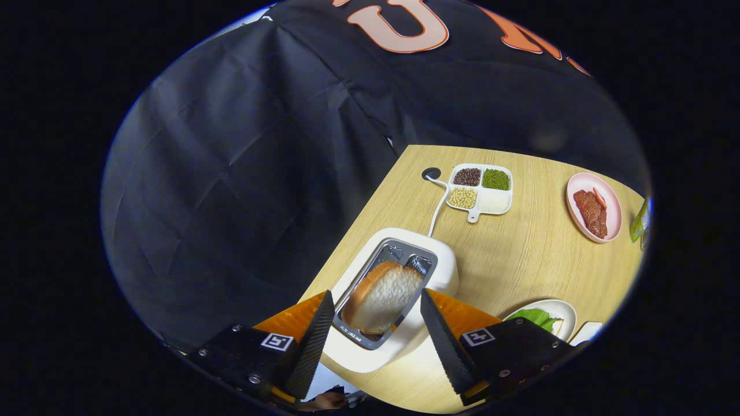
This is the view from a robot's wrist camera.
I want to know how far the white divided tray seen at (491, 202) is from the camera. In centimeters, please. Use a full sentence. The range from the camera to the white divided tray seen at (491, 202) is 36.3 cm.
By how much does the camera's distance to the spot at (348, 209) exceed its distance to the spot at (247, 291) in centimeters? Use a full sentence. Behind the spot at (247, 291), at a greater camera distance, sits the spot at (348, 209), by 43.9 cm.
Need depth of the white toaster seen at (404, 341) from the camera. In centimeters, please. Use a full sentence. The distance from the camera to the white toaster seen at (404, 341) is 15.3 cm.
